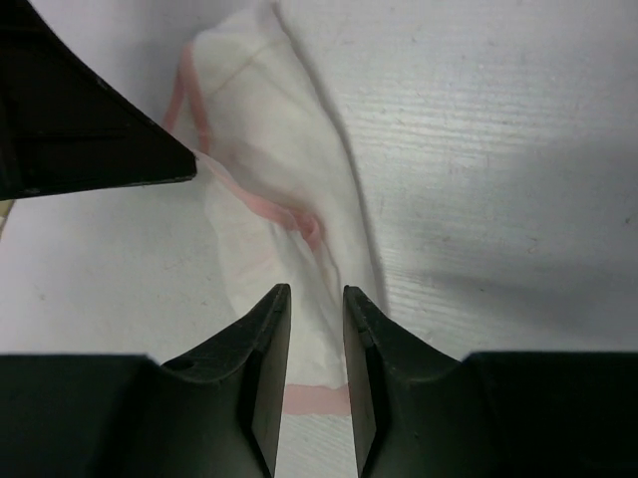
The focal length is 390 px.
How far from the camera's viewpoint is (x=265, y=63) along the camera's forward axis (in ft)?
0.696

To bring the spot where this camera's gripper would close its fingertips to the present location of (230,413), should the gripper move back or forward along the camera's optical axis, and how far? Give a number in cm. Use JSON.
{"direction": "back", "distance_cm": 9.8}

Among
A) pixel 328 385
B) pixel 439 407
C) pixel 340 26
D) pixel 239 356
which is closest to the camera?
pixel 439 407

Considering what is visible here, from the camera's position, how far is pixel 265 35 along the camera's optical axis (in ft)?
0.683

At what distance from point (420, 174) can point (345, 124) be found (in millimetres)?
47

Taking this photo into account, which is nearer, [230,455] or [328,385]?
[230,455]

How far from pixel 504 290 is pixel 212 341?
14.0 centimetres

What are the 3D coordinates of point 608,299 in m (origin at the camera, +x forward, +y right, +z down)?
(0.159, 0.120, 0.025)

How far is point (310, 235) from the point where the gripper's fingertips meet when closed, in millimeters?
68

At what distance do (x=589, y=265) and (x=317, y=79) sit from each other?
0.503 ft

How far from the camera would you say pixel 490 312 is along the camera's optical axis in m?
0.182

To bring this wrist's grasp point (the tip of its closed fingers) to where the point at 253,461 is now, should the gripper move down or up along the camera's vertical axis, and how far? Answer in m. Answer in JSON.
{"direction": "down", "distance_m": 0.023}

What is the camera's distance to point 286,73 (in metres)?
0.210

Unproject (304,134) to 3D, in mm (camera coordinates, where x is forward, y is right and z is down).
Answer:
(212, -7, -56)

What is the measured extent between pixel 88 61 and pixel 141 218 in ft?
0.405

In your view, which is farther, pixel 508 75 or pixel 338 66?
pixel 338 66

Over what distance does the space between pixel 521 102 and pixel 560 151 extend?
26mm

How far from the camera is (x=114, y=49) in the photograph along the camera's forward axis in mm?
272

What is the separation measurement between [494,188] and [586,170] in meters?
0.035

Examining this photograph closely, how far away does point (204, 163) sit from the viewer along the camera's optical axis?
0.240m

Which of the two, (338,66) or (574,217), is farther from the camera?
(338,66)

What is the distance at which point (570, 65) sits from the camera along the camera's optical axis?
0.153 metres

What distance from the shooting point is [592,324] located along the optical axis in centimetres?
16.4

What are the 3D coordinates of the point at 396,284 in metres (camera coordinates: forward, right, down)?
(0.202, 0.041, 0.024)

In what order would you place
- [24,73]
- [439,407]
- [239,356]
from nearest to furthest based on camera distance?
[439,407], [239,356], [24,73]

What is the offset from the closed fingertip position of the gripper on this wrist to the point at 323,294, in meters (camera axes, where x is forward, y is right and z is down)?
(0.068, 0.007, 0.012)

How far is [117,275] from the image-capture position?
31.2 cm
